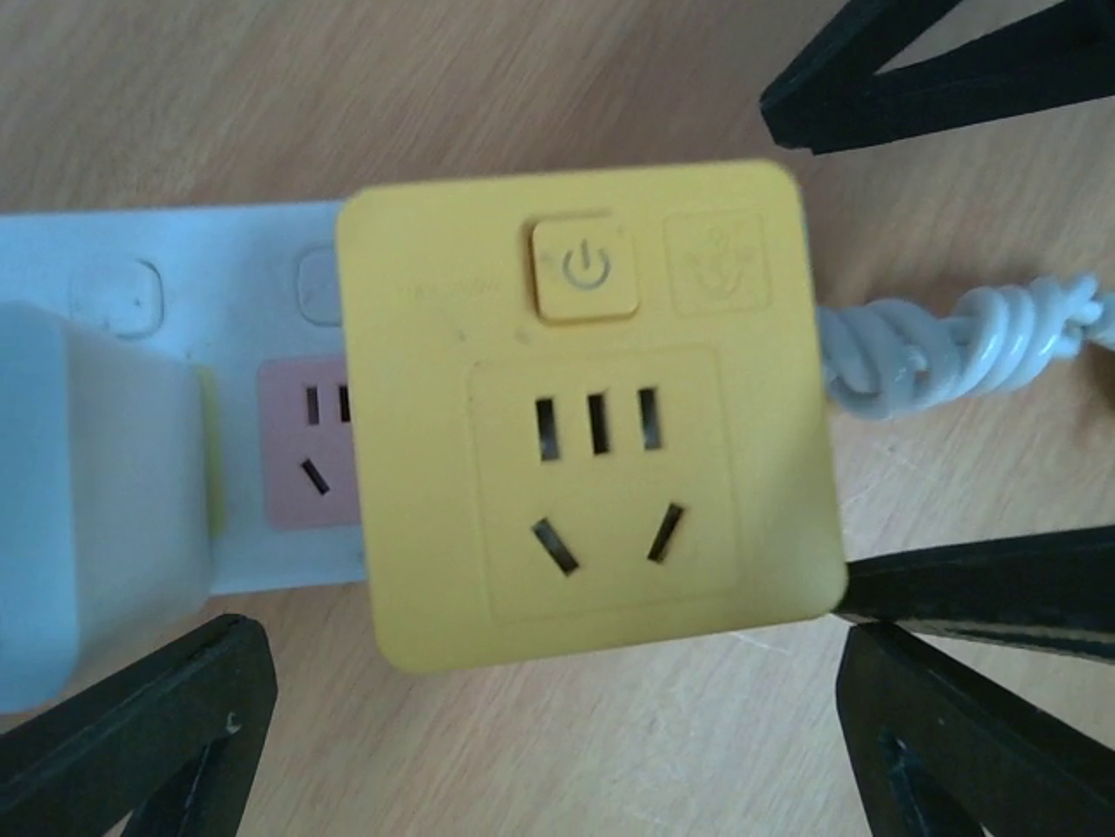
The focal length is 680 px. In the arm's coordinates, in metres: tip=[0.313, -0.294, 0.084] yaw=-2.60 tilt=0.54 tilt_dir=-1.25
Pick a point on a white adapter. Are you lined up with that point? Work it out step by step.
White adapter: at (87, 497)
Spot straight below the gripper: (556, 655)
Error right in the image ≈ -0.061 m
Error up in the image ≈ 0.021 m
Image right, in the arm's axes = (cos(yaw), sin(yaw)) = (cos(-2.60), sin(-2.60)) = (-0.857, -0.516)
Image up, in the arm's axes = (-sin(yaw), cos(yaw)) = (0.516, -0.857)
Move = error right · image right + error up · image up = -0.061 · (-0.857, -0.516) + 0.021 · (0.516, -0.857) = (0.063, 0.013) m
New position = tip + move = (0.313, -0.294) + (0.063, 0.013) = (0.376, -0.281) m
Length of the move = √(0.063² + 0.013²) = 0.064 m
Lined up (within 0.02 m)? 0.064 ≥ 0.02, so no
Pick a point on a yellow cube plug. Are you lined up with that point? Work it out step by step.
Yellow cube plug: at (593, 410)
Spot straight below the gripper: (556, 655)
Error right in the image ≈ 0.002 m
Error up in the image ≈ 0.033 m
Image right, in the arm's axes = (cos(yaw), sin(yaw)) = (cos(-2.60), sin(-2.60)) = (-0.857, -0.516)
Image up, in the arm's axes = (-sin(yaw), cos(yaw)) = (0.516, -0.857)
Move = error right · image right + error up · image up = 0.002 · (-0.857, -0.516) + 0.033 · (0.516, -0.857) = (0.015, -0.029) m
New position = tip + move = (0.313, -0.294) + (0.015, -0.029) = (0.328, -0.323) m
Length of the move = √(0.015² + (-0.029)²) = 0.033 m
Lined up (within 0.02 m)? 0.033 ≥ 0.02, so no
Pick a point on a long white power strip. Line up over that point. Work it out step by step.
Long white power strip: at (192, 262)
Spot straight below the gripper: (556, 655)
Error right in the image ≈ -0.068 m
Error up in the image ≈ 0.065 m
Image right, in the arm's axes = (cos(yaw), sin(yaw)) = (cos(-2.60), sin(-2.60)) = (-0.857, -0.516)
Image up, in the arm's axes = (-sin(yaw), cos(yaw)) = (0.516, -0.857)
Move = error right · image right + error up · image up = -0.068 · (-0.857, -0.516) + 0.065 · (0.516, -0.857) = (0.092, -0.021) m
New position = tip + move = (0.313, -0.294) + (0.092, -0.021) = (0.405, -0.315) m
Length of the move = √(0.092² + (-0.021)²) = 0.094 m
Lined up before the move (within 0.02 m)? 0.094 ≥ 0.02, so no
